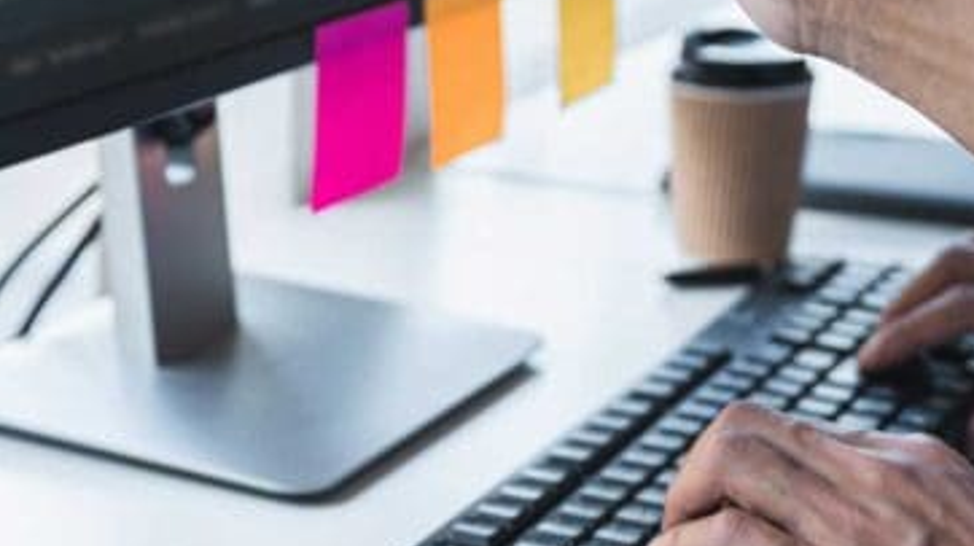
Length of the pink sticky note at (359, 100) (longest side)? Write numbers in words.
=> nine centimetres
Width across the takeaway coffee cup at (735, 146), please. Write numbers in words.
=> seven centimetres
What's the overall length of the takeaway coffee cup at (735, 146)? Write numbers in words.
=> eleven centimetres
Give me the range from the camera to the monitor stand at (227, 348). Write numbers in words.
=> one hundred forty-one centimetres
